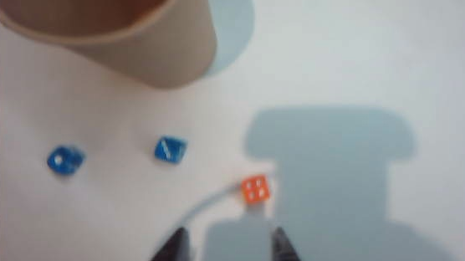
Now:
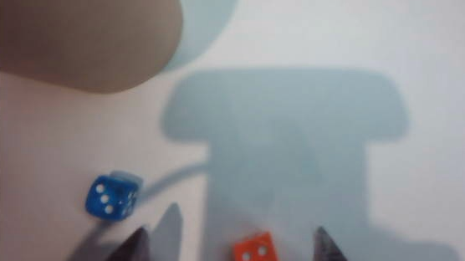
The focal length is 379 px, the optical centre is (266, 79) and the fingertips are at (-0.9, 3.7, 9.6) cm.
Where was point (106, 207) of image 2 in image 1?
[167, 155]
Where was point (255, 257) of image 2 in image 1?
[254, 186]
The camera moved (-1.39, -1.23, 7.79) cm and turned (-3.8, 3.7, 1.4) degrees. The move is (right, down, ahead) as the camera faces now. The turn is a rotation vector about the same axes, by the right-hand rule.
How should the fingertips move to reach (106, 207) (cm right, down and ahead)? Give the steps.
In image 1: (167, 155)
Lens distortion: small
With the camera's turn undone = (167, 155) rotated by (3.8, -3.7, -1.4) degrees = (143, 133)
Parallax in y = 133 − 207 = -74 px
Pixels from centre = 133 − 79 = 54 px
Depth = (focal length × move down − pixels from centre × move ahead) ÷ parallax = (379 × (-1.23) − 54 × 7.79) ÷ (-74) = (-466.17 − 420.66) ÷ (-74) = -886.83 ÷ (-74) = 12.0 cm
Right of the camera = (x − centre x) × depth ÷ focal length = (106 − 266) × 12.0 ÷ 379 = -5.1 cm
Down from the camera = (y − centre y) × depth ÷ focal length = (207 − 79) × 12.0 ÷ 379 = 4.1 cm
From the fingertips = (right, down, depth) − fingertips = (-5.1, 4.1, 12.0) − (-0.9, 3.7, 9.6) = (-4.2, 0.4, 2.4) cm
Would closing now pinch that exact spot? no
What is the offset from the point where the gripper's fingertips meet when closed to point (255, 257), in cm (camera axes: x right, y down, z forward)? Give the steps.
In image 1: (254, 186)
Lens distortion: small
With the camera's turn undone = (254, 186) rotated by (3.8, -3.7, -1.4) degrees = (232, 160)
Parallax in y = 160 − 257 = -97 px
Pixels from centre = 160 − 79 = 81 px
Depth = (focal length × move down − pixels from centre × move ahead) ÷ parallax = (379 × (-1.23) − 81 × 7.79) ÷ (-97) = (-466.17 − 630.99) ÷ (-97) = -1097.16 ÷ (-97) = 11.3 cm
Right of the camera = (x − centre x) × depth ÷ focal length = (255 − 266) × 11.3 ÷ 379 = -0.3 cm
Down from the camera = (y − centre y) × depth ÷ focal length = (257 − 79) × 11.3 ÷ 379 = 5.3 cm
From the fingertips = (right, down, depth) − fingertips = (-0.3, 5.3, 11.3) − (-0.9, 3.7, 9.6) = (0.6, 1.6, 1.7) cm
Would closing now pinch that exact spot? no
